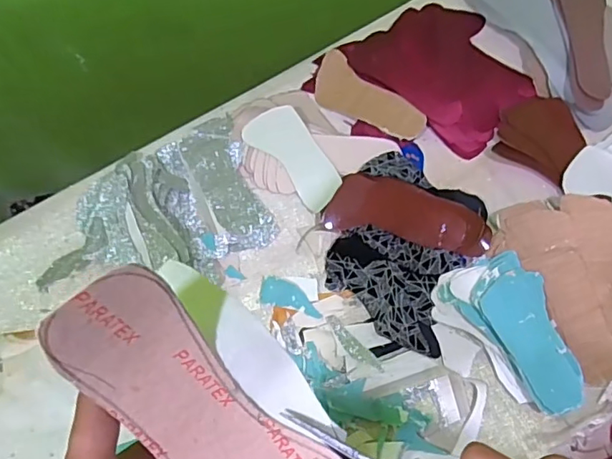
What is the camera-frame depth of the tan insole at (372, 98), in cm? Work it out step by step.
Edges: (319, 65), (417, 137)
Real size across the line of sight ≈ 16.5 cm
Size in the image = √((417 − 319)² + (137 − 65)²) = 122 px
Focal length ≈ 540 px
Distance = focal length × real size / size in the image = 540 × 16.5 / 122 = 73.0 cm
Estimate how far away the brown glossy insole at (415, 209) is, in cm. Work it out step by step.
Edges: (324, 207), (491, 239)
Real size across the line of sight ≈ 20.9 cm
Size in the image = √((491 − 324)² + (239 − 207)²) = 170 px
Distance = focal length × real size / size in the image = 540 × 20.9 / 170 = 66.4 cm
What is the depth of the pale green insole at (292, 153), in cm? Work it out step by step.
Edges: (257, 115), (333, 196)
Real size across the line of sight ≈ 14.3 cm
Size in the image = √((333 − 257)² + (196 − 115)²) = 111 px
Distance = focal length × real size / size in the image = 540 × 14.3 / 111 = 69.6 cm
